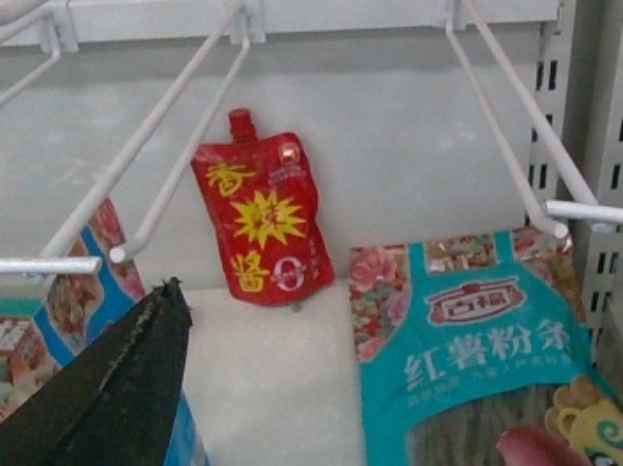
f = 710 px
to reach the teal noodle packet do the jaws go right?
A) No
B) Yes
B

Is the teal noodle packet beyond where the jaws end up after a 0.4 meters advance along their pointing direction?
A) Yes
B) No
B

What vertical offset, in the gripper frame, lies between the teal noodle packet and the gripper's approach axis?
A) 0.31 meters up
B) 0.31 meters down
B

